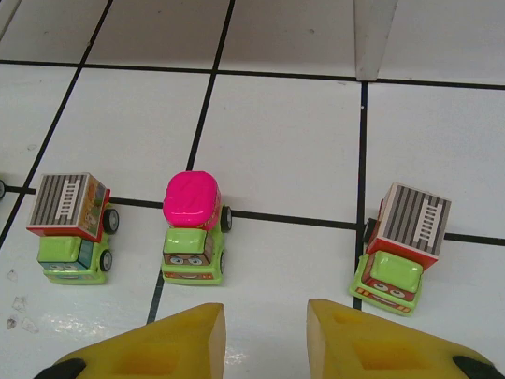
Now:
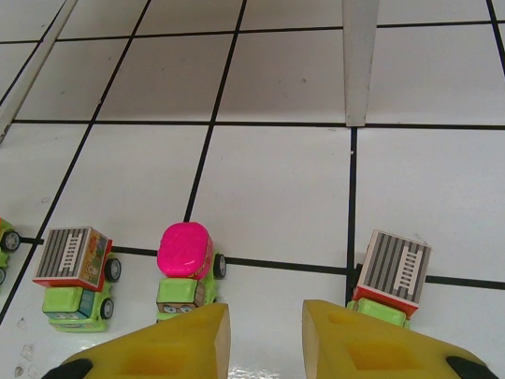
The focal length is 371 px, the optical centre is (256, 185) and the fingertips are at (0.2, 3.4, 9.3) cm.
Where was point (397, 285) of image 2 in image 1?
[417, 238]
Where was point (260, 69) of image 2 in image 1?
[265, 17]
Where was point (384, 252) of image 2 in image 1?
[404, 204]
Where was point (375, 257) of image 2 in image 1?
[395, 209]
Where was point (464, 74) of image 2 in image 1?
[477, 32]
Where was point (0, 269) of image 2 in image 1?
out of view
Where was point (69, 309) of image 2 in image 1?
[67, 259]
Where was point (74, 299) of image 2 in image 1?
[72, 249]
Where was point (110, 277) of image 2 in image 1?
[109, 228]
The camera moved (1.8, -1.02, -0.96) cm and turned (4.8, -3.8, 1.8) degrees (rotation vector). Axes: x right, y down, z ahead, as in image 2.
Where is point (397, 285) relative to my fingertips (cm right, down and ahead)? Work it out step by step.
Match in image 1: (417, 238)
Lens distortion: small
With the camera's turn undone = (417, 238) rotated by (-4.8, 3.8, -1.8) degrees = (452, 267)
Shift in x = 452 - 397 = 55 px
Pixels from centre = 452 - 256 = 196 px
Depth = (focal length * move right - pixels from centre * move ahead) / shift = (371 * 1.8 - 196 * (-0.96)) / 55 = (667.8 - (-188.16)) / 55 = 855.96 / 55 = 15.6 cm
Right of the camera = (x - centre x) * depth / focal length = (397 - 256) * 15.6 / 371 = 5.9 cm
Down from the camera = (y - centre y) * depth / focal length = (285 - 185) * 15.6 / 371 = 4.2 cm
Offset = (right, down, depth) - fingertips = (5.9, 4.2, 15.6) - (0.2, 3.4, 9.3) = (5.7, 0.8, 6.3) cm
Would closing now pinch that exact spot? no
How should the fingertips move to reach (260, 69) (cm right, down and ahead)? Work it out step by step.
Match in image 1: (265, 17)
Lens distortion: small
With the camera's turn undone = (265, 17) rotated by (-4.8, 3.8, -1.8) degrees = (284, 52)
Shift in x = 284 - 260 = 24 px
Pixels from centre = 284 - 256 = 28 px
Depth = (focal length * move right - pixels from centre * move ahead) / shift = (371 * 1.8 - 28 * (-0.96)) / 24 = (667.8 - (-26.88)) / 24 = 694.68 / 24 = 28.9 cm
Right of the camera = (x - centre x) * depth / focal length = (260 - 256) * 28.9 / 371 = 0.3 cm
Down from the camera = (y - centre y) * depth / focal length = (69 - 185) * 28.9 / 371 = -9.0 cm
Offset = (right, down, depth) - fingertips = (0.3, -9.0, 28.9) - (0.2, 3.4, 9.3) = (0.1, -12.4, 19.6) cm
Would closing now pinch that exact spot? no
